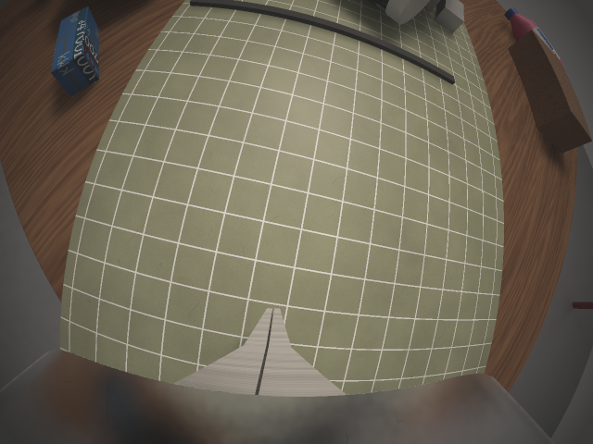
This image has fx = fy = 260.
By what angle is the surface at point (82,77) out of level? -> 90 deg.
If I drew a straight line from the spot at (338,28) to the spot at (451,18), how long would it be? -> 16.4 cm.
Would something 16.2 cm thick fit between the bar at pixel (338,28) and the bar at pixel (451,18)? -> No.
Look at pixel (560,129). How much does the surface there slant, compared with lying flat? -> 90 deg.
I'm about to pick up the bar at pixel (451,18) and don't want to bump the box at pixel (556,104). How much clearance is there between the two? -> 13.4 cm.
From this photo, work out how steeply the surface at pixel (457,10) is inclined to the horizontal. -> 1 deg.
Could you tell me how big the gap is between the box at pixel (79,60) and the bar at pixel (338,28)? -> 7.9 cm.
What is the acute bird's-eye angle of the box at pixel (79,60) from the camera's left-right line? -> 66 deg.
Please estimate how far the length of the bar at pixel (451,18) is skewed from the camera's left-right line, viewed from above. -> 64 deg.
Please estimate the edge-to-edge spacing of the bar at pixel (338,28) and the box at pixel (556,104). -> 18.0 cm.
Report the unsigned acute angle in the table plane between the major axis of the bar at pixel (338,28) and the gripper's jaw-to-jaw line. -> 9 deg.
